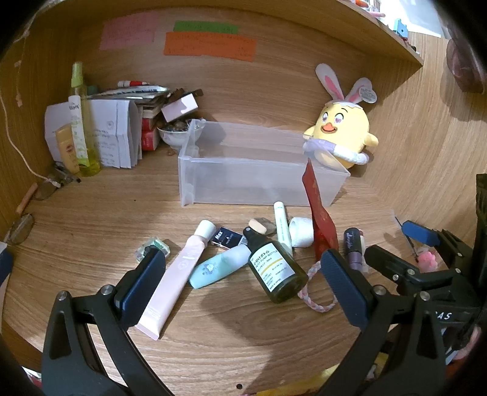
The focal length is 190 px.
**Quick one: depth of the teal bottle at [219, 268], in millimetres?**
~176 millimetres

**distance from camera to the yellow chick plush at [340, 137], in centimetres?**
~36.4 centimetres

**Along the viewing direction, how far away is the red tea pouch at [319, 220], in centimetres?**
~17.8 centimetres

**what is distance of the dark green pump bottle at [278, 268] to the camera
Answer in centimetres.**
~15.4 centimetres

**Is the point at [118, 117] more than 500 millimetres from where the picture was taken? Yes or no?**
no

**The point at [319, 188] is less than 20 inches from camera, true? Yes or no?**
yes

